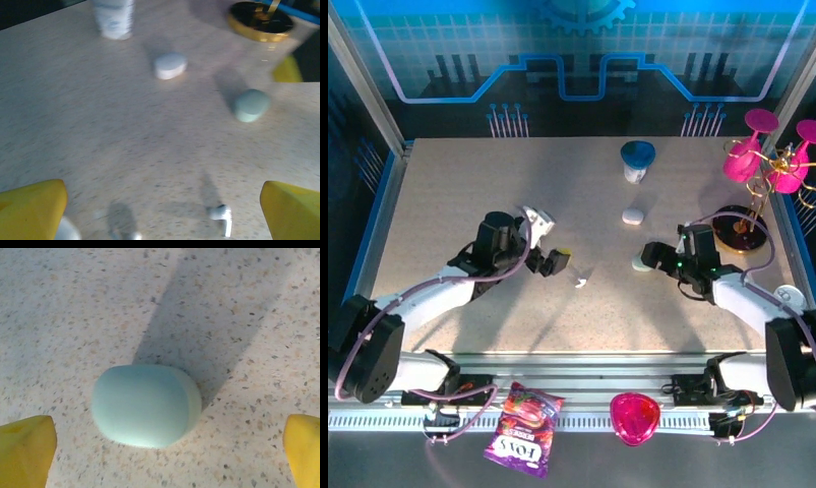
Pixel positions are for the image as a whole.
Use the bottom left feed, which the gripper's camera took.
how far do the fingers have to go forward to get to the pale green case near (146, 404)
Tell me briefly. Roughly 3.4cm.
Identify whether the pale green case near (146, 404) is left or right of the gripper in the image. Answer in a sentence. For the pale green case near (146, 404), it's left.
